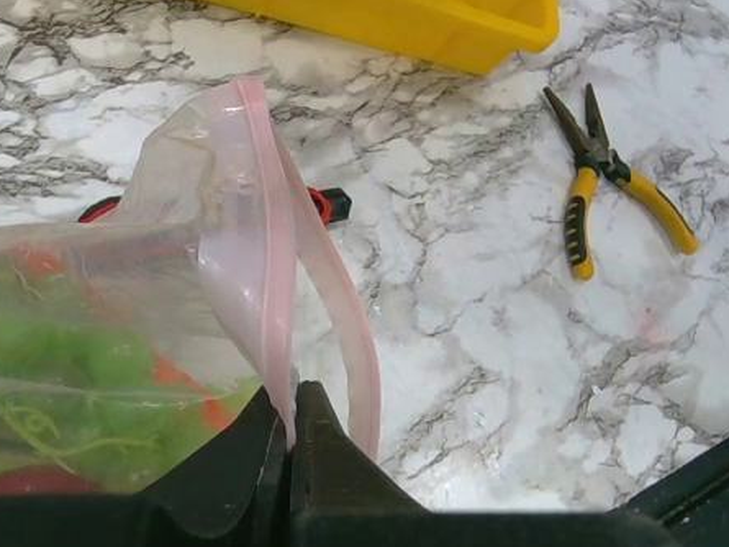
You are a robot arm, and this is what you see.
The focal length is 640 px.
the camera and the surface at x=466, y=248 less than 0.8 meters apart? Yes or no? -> yes
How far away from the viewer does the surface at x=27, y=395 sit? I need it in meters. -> 0.239 meters
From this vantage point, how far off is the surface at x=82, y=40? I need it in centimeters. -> 36.2 centimeters
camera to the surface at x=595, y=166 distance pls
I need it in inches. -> 18.8 inches
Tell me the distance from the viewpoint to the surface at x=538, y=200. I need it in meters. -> 0.464 meters
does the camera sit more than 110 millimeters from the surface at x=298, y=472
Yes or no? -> no
